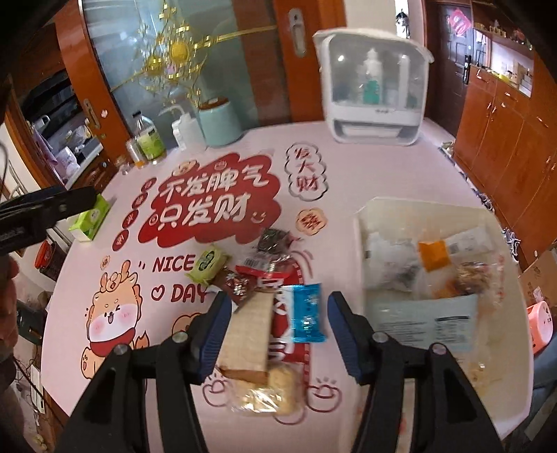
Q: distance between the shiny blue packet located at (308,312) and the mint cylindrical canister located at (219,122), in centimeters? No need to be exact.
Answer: Approx. 52 cm.
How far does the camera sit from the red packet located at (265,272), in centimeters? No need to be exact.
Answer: Approx. 30 cm.
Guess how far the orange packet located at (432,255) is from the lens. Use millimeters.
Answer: Approx. 250 mm.
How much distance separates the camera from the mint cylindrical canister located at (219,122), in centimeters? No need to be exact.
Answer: Approx. 50 cm.
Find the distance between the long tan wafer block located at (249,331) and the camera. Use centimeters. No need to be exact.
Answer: Approx. 23 cm.
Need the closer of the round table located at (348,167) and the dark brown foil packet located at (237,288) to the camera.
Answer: The dark brown foil packet.
